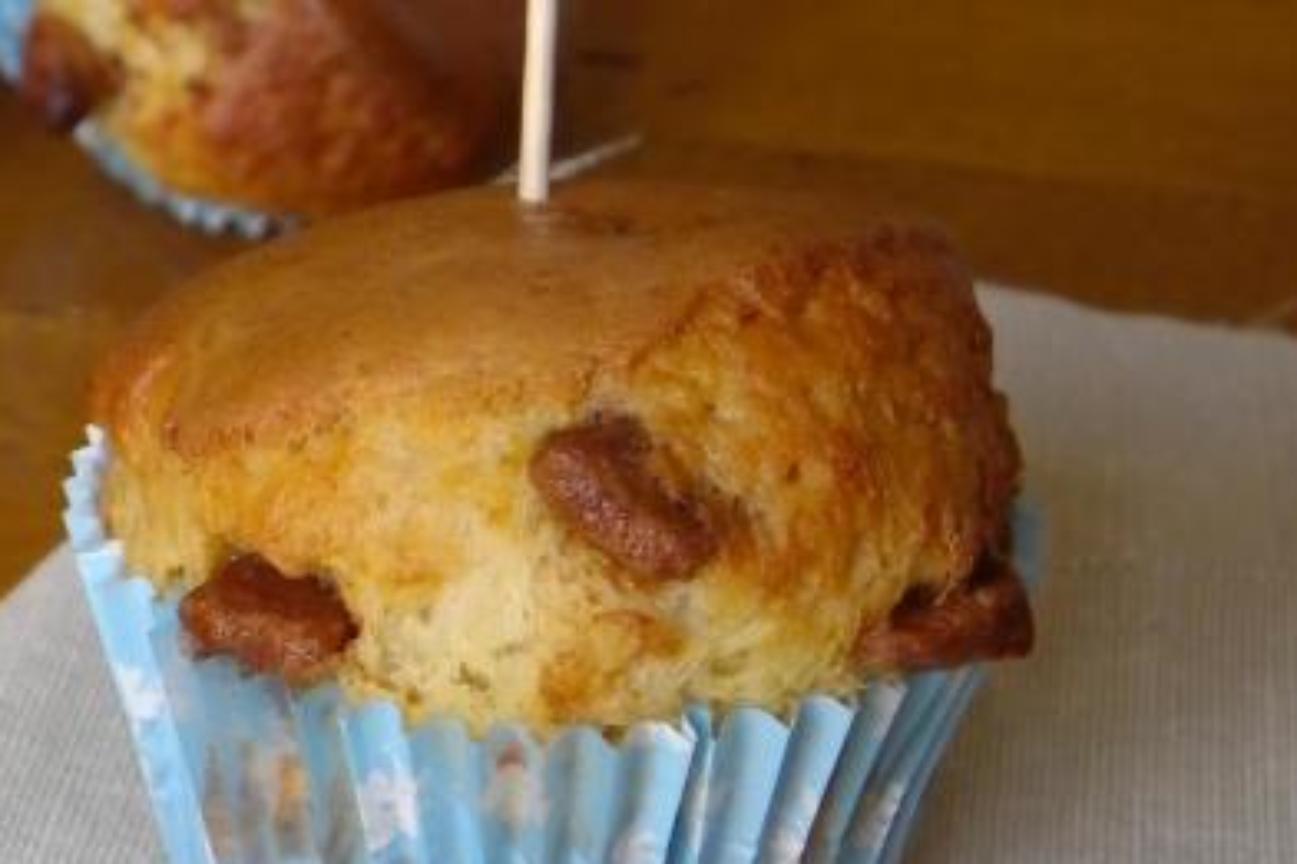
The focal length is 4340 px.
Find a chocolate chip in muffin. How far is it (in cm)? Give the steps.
Location: (623, 498)
Opposite edges: (547, 435), (699, 567)
Size in pixels = sqrt((699 - 547)**2 + (567 - 435)**2) = 201 px
Actual size ~ 1.4 cm
Depth = focal length * actual size / size in pixels = 4340 * 1.4 / 201 = 30.2 cm
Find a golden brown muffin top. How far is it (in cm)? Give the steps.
Location: (583, 448)
Opposite edges: (100, 422), (1014, 468)
Size in pixels = sqrt((1014 - 100)**2 + (468 - 422)**2) = 915 px
Actual size ~ 6.7 cm
Depth = focal length * actual size / size in pixels = 4340 * 6.7 / 915 = 31.8 cm
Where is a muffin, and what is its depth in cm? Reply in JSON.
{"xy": [550, 607], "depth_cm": 31.3}
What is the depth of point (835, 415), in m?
0.317
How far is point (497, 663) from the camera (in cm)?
31.5
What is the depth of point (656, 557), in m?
0.309
